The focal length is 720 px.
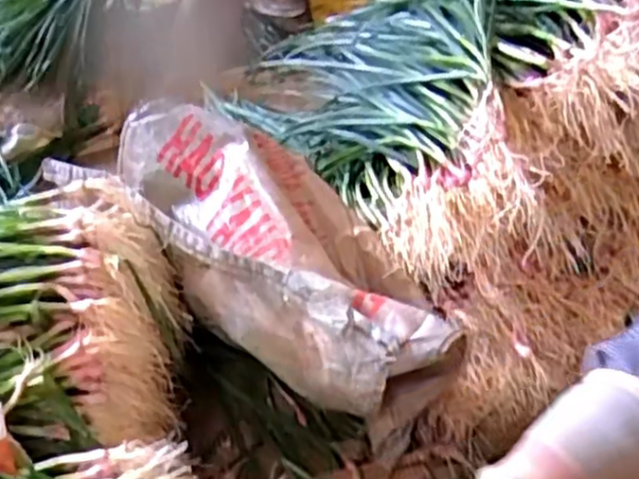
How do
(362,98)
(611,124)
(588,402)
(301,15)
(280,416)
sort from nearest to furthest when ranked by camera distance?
(588,402) → (611,124) → (280,416) → (362,98) → (301,15)

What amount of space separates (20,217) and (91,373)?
0.200 metres

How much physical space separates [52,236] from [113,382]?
166mm

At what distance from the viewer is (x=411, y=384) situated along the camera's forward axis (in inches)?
26.75

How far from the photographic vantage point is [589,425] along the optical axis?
12.85 inches

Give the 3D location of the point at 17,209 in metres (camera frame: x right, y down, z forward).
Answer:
(-0.315, -0.031, 0.739)

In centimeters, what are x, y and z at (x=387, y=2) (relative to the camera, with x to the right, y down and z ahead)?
(8.5, -30.1, 93.2)

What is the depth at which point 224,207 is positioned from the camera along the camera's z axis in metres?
0.770

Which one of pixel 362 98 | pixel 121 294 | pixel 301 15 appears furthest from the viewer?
pixel 301 15

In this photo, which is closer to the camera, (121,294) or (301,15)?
(121,294)

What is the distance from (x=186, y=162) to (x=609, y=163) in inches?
17.47

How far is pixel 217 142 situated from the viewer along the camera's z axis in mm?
811

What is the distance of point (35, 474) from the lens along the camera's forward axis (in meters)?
0.549

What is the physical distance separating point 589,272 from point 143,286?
0.418 meters

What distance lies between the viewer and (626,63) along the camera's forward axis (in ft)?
1.962

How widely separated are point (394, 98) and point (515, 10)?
0.494 feet

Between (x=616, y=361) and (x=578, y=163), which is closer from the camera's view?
(x=616, y=361)

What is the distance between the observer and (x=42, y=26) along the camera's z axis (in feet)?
5.131

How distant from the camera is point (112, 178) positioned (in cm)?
75.7

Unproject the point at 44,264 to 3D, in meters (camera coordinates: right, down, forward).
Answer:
(-0.266, 0.024, 0.685)

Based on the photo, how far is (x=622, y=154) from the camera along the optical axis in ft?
2.029

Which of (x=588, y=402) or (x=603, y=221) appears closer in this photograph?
(x=588, y=402)

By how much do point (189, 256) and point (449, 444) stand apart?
313mm
